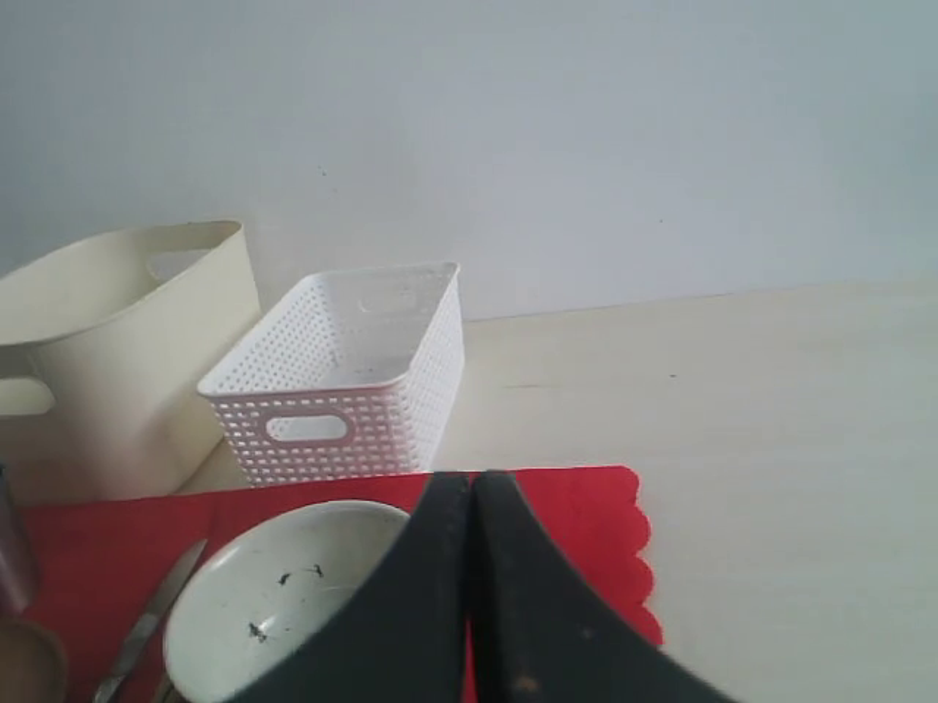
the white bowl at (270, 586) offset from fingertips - 106 millimeters to the left / 199 millimeters down / 222 millimeters forward.
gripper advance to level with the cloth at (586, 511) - 257 millimeters.
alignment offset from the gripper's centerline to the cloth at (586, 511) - 72 millimeters to the right / 178 millimeters down.
